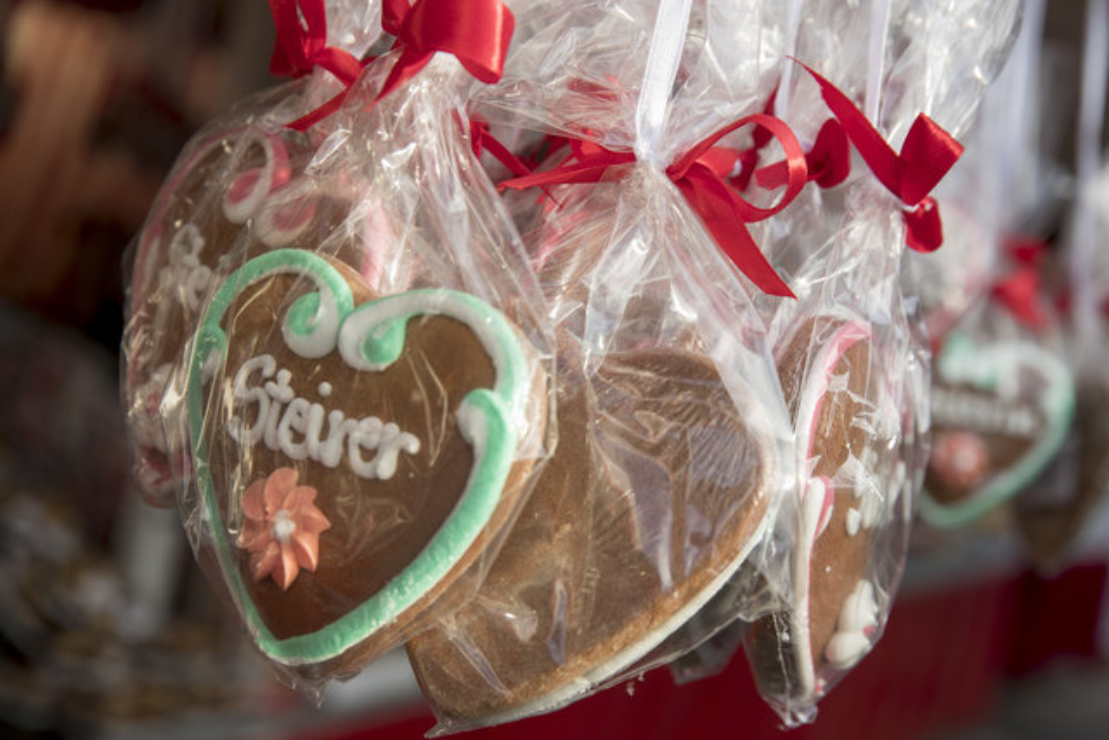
**Where along the depth axis is the white icing text near <309, 423>, counting from the camera? Tell me briefly.**
That's 0.494 m.

**From the camera, how far is the heart-shaped cookie near <352, 451>? Tell me briefly.**
The depth is 0.489 m.

**How far does the red curled ribbon near <700, 189> lie from the point of view of this shot? Tell me briefly.**
The depth is 0.535 m.

**Measure the red curled ribbon near <700, 189> to the white icing text near <309, 423>, straight line. Tell me briefly.**
Looks like 0.137 m.

**Between the heart-shaped cookie near <352, 451> and the green icing border near <378, 350>, what's the distance? Tell me briefly.**
Best guess: 0.028 m.

**How much is the distance from pixel <747, 71> to pixel <382, 220>? Tell me briefly.**
I'd say 0.126 m.

